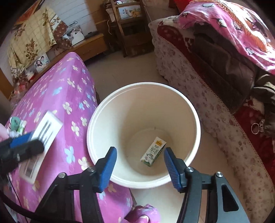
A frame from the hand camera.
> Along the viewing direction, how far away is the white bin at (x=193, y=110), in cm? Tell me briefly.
Along the camera's viewing axis, the white bin at (x=193, y=110) is 21 cm out.
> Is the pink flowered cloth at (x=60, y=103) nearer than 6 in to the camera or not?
No
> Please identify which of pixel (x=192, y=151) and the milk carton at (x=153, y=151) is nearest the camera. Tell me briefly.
Looking at pixel (x=192, y=151) and the milk carton at (x=153, y=151), the camera sits closer to pixel (x=192, y=151).
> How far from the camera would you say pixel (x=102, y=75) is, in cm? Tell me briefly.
From where the picture was taken, pixel (x=102, y=75) is about 103 cm away.
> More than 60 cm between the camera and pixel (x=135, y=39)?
Yes
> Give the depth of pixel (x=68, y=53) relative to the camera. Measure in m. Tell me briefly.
Pixel (x=68, y=53) sits 0.45 m from the camera.
